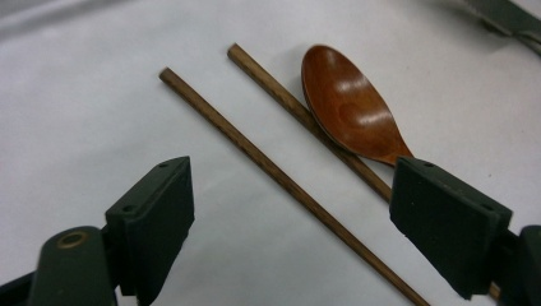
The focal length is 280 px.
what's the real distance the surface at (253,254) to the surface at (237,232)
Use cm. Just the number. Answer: 1.3
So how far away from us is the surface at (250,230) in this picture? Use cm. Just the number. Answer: 13.3
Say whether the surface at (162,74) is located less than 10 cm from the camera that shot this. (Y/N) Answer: N
